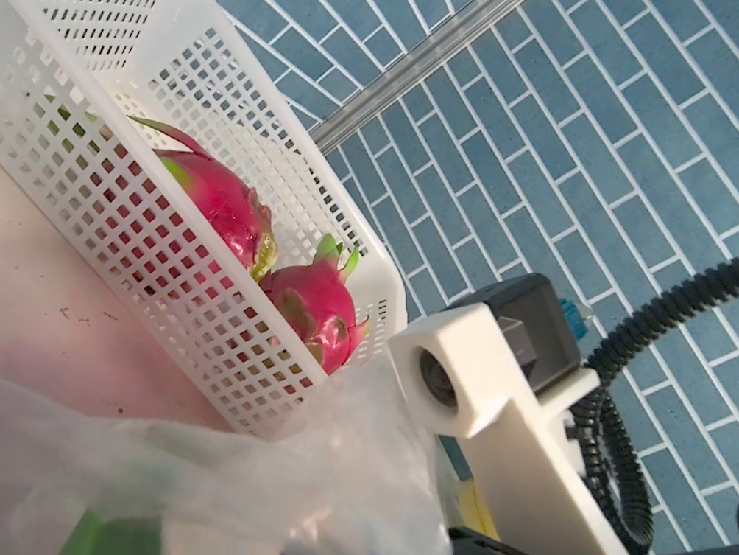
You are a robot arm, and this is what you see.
If someone looks at this photo as it is, which side, right or left, should they search for the dragon fruit @ x=234, y=211? Format: JSON Answer: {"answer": "left"}
Which way should the white basket @ x=107, y=39 slide to reach the farther side edge of the photo, right or left? Format: JSON Answer: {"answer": "right"}
